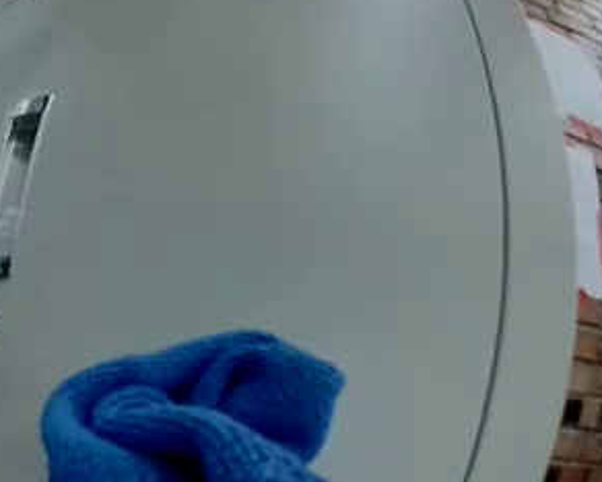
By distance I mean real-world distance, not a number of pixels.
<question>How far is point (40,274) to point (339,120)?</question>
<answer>approx. 0.14 metres</answer>
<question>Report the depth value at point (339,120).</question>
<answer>approx. 0.12 metres</answer>
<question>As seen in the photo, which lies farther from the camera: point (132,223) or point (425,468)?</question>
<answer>point (132,223)</answer>
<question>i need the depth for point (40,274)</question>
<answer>approx. 0.11 metres</answer>
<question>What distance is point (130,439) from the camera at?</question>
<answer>approx. 0.05 metres</answer>
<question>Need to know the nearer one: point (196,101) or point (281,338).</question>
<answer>point (281,338)</answer>
